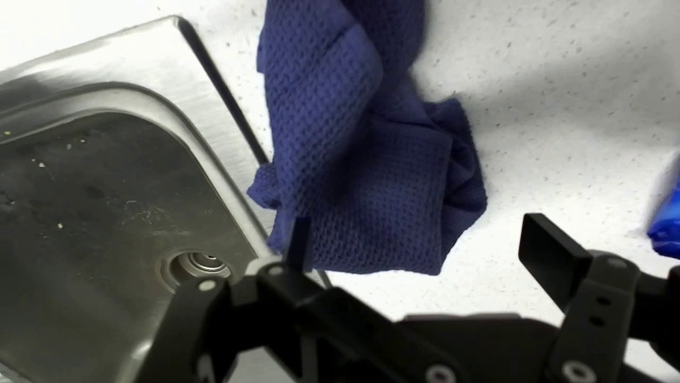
- Is the distance from the camera to point <26, 169> smaller than the distance from the camera to point <547, 95>? Reply YES or NO.
- NO
- What's the distance to the towel at <356, 159> from the camera position?
- 0.232 metres
- distance from camera to point <327, 97>?
- 0.181 metres
- nearer the camera? point <637, 117> or point <520, 330>
- Point <520, 330>
- Where along the depth axis is point <158, 334>, counting from the camera?
- 0.091 metres
- Quick one: depth of point <330, 310>?
- 0.091 metres
